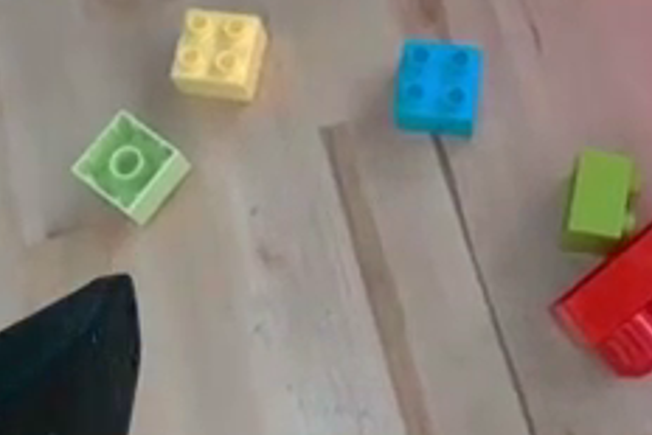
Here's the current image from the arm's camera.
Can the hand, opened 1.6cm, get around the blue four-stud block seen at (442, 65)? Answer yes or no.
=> no
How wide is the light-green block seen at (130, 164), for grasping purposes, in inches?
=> roughly 1.5in
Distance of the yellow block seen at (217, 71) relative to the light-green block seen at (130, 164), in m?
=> roughly 0.051m
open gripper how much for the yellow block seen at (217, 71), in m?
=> roughly 0.034m
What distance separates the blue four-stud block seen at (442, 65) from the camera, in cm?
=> roughly 36.7cm
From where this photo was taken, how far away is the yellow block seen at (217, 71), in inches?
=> roughly 14.8in
